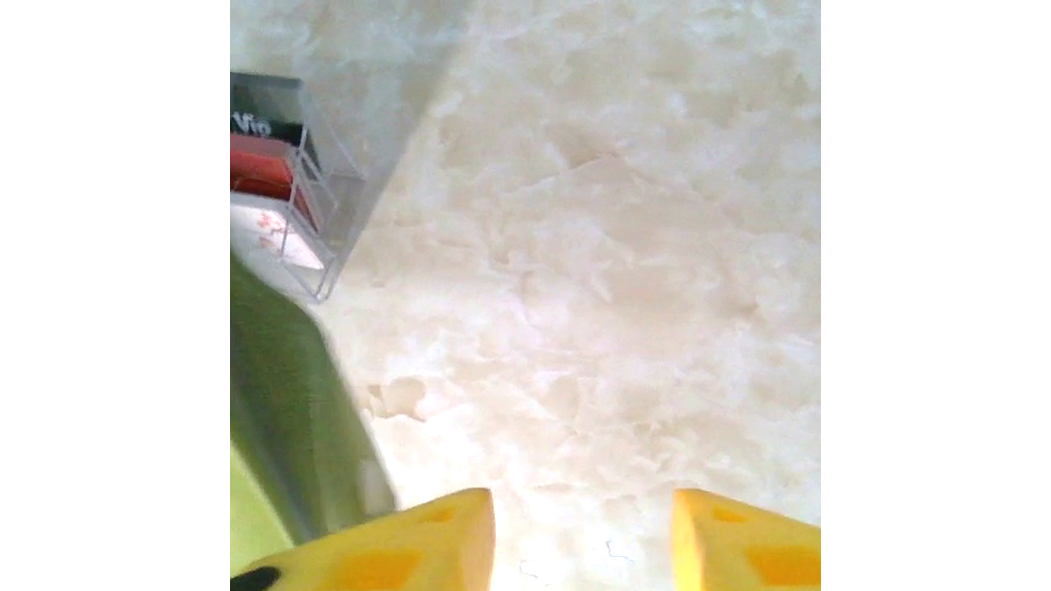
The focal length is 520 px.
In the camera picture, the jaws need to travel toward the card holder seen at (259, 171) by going up.
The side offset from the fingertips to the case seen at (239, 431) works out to 5.4 centimetres to the left.
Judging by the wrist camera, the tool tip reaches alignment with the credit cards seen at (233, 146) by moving up.
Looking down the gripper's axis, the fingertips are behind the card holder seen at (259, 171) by 24.8 centimetres.
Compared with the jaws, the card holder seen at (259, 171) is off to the left.
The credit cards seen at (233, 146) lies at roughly 30.5 centimetres from the camera.
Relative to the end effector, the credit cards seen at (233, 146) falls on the left.
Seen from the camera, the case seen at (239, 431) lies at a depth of 7.9 centimetres.
